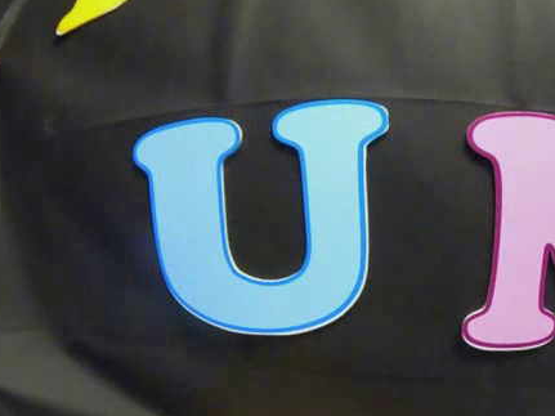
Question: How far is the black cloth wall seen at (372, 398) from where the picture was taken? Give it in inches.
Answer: 18.9 in

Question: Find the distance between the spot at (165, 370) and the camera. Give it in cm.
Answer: 60.5 cm

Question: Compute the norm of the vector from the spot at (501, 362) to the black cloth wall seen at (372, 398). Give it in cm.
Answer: 18.0 cm

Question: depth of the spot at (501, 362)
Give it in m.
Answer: 0.404 m

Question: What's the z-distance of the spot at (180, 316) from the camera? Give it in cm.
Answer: 56.5 cm

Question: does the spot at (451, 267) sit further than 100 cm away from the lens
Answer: nope

